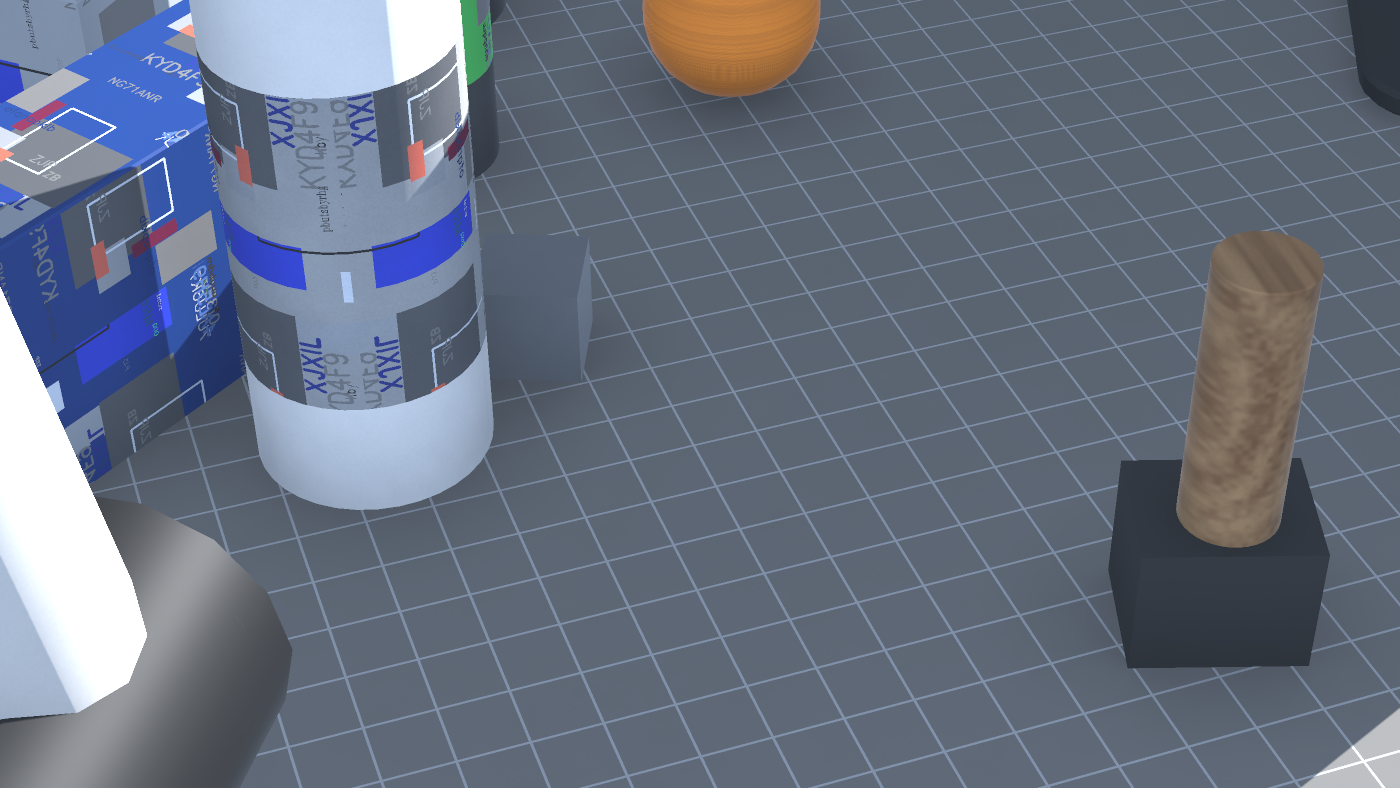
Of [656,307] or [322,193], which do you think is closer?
[322,193]

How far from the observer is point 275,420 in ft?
2.576

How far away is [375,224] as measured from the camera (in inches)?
28.74

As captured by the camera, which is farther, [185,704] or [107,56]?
[107,56]

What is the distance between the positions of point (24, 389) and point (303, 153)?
0.880 feet

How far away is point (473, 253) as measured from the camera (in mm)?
770

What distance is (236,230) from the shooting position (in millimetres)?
746

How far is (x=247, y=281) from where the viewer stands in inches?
29.76

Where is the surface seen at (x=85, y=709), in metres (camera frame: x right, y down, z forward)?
(-0.114, 0.059, 0.474)

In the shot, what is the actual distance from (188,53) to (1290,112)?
0.417m

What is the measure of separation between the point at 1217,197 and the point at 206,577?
517 mm

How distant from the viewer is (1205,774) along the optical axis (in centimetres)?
70.3

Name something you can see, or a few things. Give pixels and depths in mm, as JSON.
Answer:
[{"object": "block", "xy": [1211, 584], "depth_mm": 716}]

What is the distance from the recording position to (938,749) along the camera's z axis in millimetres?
712

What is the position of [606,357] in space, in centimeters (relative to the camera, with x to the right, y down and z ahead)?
(-3.1, -1.2, 85.4)

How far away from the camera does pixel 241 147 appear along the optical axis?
0.721m

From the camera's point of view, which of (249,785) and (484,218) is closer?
(249,785)

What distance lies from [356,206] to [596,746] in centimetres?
16.7
